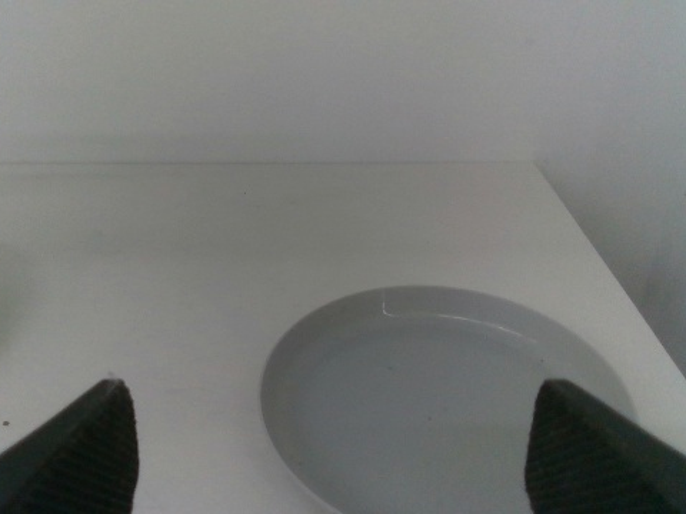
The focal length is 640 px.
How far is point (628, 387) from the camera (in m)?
0.354
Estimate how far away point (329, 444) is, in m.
0.319
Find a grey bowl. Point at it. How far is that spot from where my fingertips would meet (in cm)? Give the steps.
Where the fingertips would meet: pixel (329, 434), depth ~ 11.9 cm
Grey bowl: pixel (456, 393), depth ~ 35.1 cm
Forward = object depth - fingertip depth = 35.1 - 11.9 = 23.2 cm
Right of the fingertips ~ 8.4 cm
Down from the fingertips ~ 4.0 cm
Distance = sqrt(forward**2 + right**2 + down**2) = sqrt(23.2**2 + 8.4**2 + 4.0**2) = 25.0 cm
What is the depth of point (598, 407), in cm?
10.3
